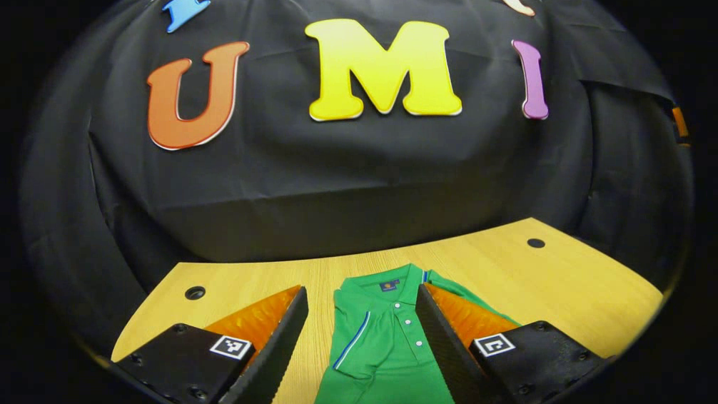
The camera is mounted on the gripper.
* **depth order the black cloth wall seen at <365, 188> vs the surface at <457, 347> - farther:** the black cloth wall seen at <365, 188>
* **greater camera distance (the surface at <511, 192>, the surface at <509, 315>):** the surface at <511, 192>
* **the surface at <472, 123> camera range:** 482 mm
